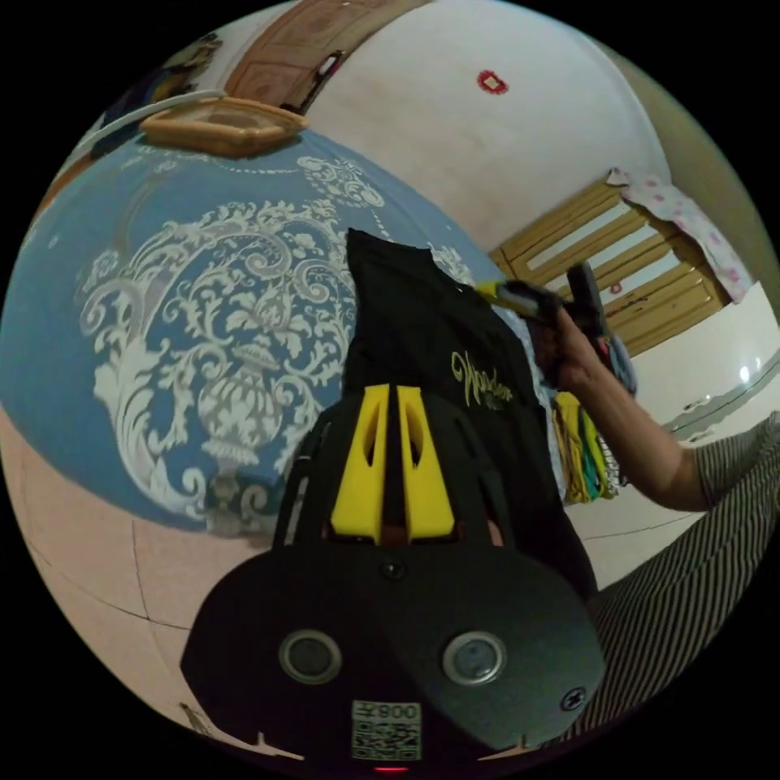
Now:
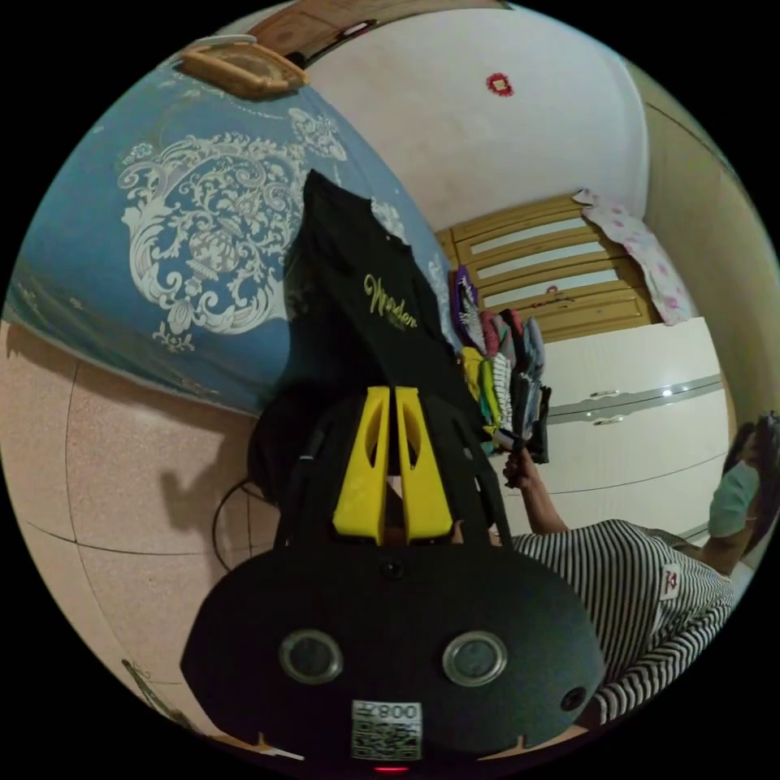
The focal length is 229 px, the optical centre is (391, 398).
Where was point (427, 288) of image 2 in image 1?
[513, 339]
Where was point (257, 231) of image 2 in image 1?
[298, 349]
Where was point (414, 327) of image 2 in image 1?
[510, 398]
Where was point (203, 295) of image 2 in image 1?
[244, 494]
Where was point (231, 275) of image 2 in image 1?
[276, 445]
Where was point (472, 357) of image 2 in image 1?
[569, 403]
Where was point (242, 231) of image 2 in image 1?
[276, 359]
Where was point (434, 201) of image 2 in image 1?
[476, 223]
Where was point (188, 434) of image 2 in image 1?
hidden
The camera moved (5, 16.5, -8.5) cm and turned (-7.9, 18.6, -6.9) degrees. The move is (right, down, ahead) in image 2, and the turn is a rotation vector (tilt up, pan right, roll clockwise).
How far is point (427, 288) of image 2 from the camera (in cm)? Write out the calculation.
In image 1: (513, 339)
Lens distortion: too large to triangulate
Depth by eye ~ 81.2 cm
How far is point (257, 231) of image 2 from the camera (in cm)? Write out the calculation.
In image 1: (298, 349)
Lens distortion: too large to triangulate
Depth by eye ~ 26.7 cm
